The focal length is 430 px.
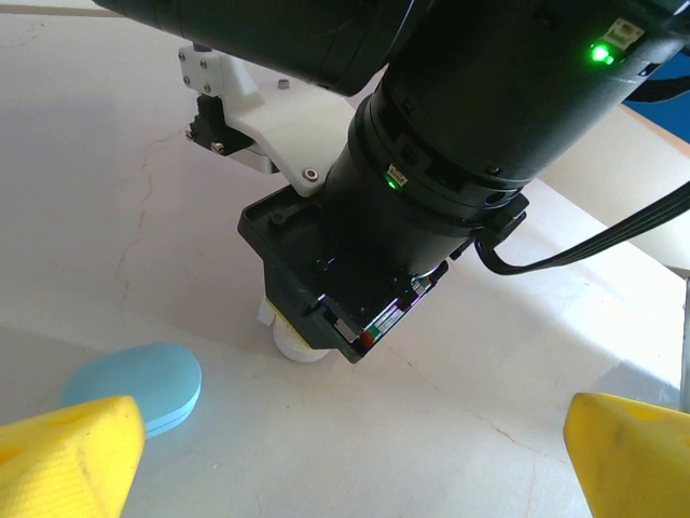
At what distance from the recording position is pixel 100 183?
0.304 meters

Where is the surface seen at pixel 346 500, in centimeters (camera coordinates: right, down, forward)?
(0.1, 12.3, 21.5)

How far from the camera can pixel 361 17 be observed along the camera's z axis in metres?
0.081

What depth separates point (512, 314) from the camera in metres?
0.371

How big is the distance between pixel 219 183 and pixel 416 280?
23.9 cm

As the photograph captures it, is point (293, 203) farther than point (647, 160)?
No

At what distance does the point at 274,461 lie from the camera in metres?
0.216

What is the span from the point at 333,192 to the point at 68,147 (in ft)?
0.889

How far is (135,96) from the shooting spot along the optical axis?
394mm

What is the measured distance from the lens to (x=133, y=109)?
0.380 meters

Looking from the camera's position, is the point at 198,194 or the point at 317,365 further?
the point at 198,194

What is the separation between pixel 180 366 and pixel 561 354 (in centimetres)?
30.5

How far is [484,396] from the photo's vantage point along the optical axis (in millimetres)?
295

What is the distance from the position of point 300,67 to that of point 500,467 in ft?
0.862

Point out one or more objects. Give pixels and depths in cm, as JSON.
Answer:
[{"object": "blue case", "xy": [140, 382], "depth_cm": 19.3}]

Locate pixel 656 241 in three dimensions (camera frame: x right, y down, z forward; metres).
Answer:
(0.456, -0.025, 0.615)

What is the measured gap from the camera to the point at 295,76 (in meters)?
0.094

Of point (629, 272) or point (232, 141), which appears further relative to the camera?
point (629, 272)
